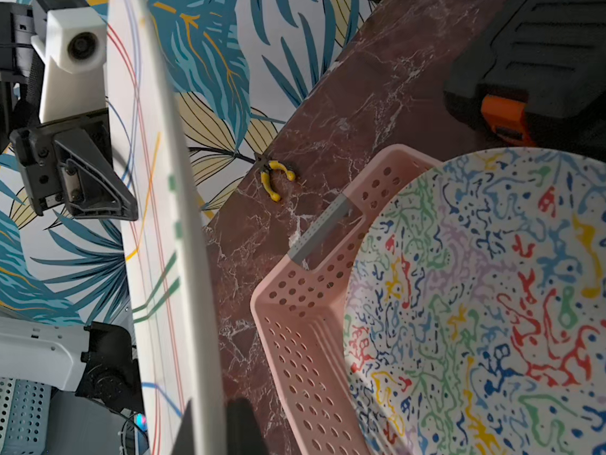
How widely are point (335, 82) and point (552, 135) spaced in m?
0.384

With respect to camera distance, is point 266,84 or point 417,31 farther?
point 266,84

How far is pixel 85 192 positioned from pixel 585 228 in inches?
12.26

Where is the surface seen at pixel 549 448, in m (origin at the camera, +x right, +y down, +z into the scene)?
(0.129, 0.112, 0.243)

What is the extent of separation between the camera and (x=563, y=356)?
0.242m

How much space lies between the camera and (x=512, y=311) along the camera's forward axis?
0.266 meters

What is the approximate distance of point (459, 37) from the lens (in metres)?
0.504

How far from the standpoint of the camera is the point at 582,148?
1.009 feet

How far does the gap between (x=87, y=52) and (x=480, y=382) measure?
330mm

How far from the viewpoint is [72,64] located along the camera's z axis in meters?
0.204

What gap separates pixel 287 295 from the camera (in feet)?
1.311

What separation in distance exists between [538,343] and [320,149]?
0.387 m

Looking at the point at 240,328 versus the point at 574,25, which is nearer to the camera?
the point at 574,25

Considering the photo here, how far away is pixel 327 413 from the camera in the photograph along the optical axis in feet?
1.108

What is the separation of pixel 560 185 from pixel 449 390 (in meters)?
0.145

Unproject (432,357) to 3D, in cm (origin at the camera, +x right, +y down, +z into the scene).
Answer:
(9.1, 9.0, 30.8)

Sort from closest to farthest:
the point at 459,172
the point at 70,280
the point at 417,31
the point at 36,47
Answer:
the point at 36,47 → the point at 459,172 → the point at 417,31 → the point at 70,280

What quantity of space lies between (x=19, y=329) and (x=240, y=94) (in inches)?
20.63

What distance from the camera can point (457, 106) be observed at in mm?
381

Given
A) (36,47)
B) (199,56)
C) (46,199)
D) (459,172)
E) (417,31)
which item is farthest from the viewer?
(199,56)

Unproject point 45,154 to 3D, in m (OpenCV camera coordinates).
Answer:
(-0.186, -0.049, 0.225)

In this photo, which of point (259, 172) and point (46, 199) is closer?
point (46, 199)

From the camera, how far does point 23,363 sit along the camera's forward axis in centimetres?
37.9
